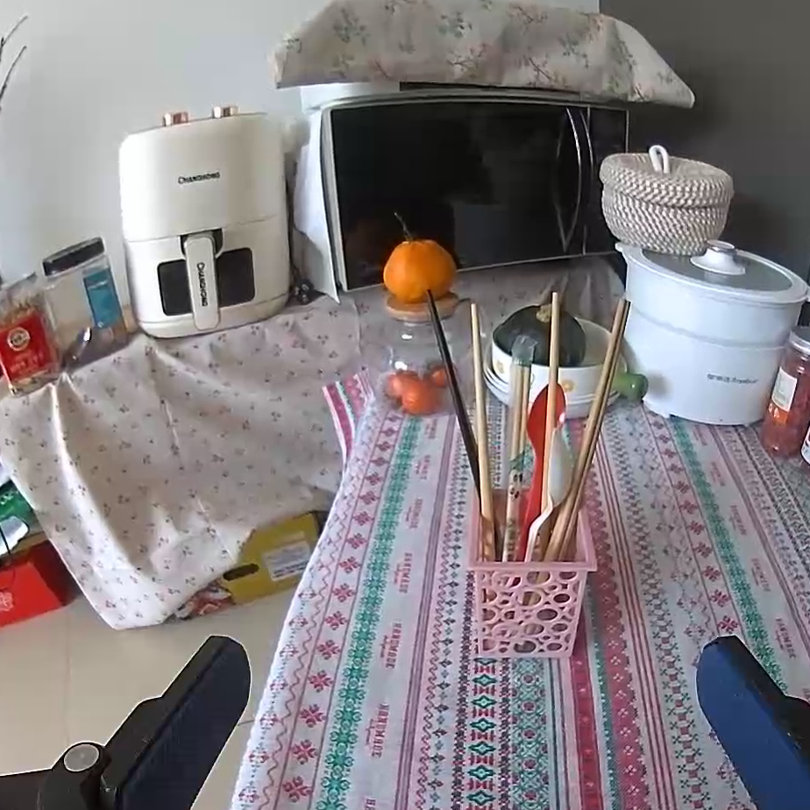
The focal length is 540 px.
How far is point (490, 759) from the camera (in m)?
0.318
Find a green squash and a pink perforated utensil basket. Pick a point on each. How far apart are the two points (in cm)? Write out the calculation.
Green squash: at (534, 320), depth ≈ 60.2 cm
Pink perforated utensil basket: at (524, 605), depth ≈ 34.6 cm
Offset in the image plane ≈ 27.2 cm
Depth offset = 60.2 - 34.6 = 25.6 cm
Distance = sqrt(offset in the image plane^2 + depth offset^2) = sqrt(27.2^2 + 25.6^2) = 37.4 cm
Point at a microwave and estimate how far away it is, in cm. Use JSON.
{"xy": [494, 174], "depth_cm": 65.5}
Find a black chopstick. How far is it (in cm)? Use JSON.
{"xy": [471, 446], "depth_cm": 35.6}
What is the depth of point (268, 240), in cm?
63.3
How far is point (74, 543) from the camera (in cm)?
63.6
